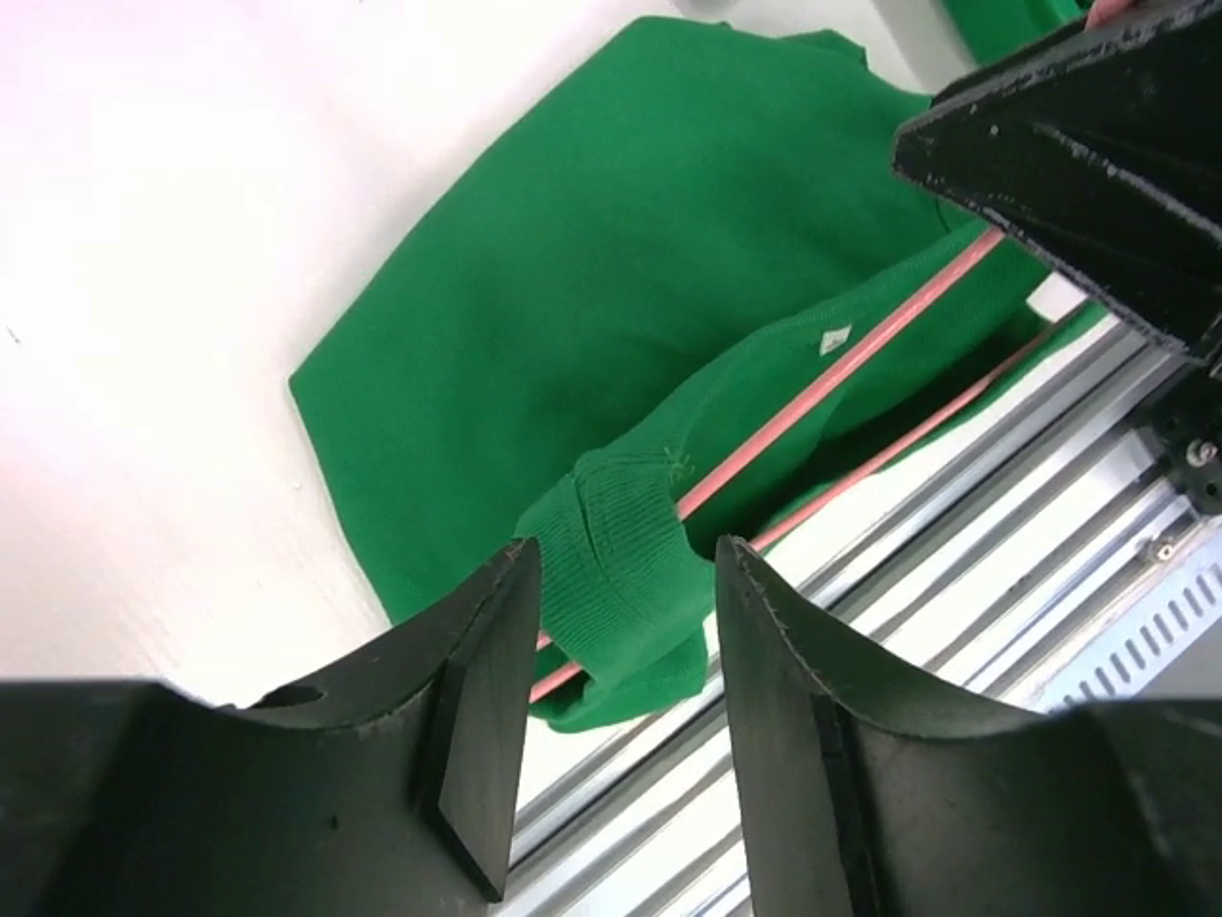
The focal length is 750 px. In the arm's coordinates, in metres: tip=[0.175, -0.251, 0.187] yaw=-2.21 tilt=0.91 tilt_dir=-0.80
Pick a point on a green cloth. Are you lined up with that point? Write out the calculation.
Green cloth: pixel (638, 276)
Where the gripper would land if lowered straight down: (590, 537)
Error right in the image: about 0.032 m
Error up in the image: about 0.096 m
Image right, in the arm's axes = (cos(yaw), sin(yaw)) = (cos(-2.21), sin(-2.21)) = (-0.597, -0.803)
Image up, in the arm's axes = (-sin(yaw), cos(yaw)) = (0.803, -0.597)
Move = error right * image right + error up * image up = 0.032 * (-0.597, -0.803) + 0.096 * (0.803, -0.597) = (0.058, -0.083) m
Target = tip + move = (0.175, -0.251) + (0.058, -0.083) = (0.233, -0.334) m
Length of the move = sqrt(0.058^2 + (-0.083)^2) = 0.101 m
Lined up (within 0.02 m)? 0.101 >= 0.02, so no
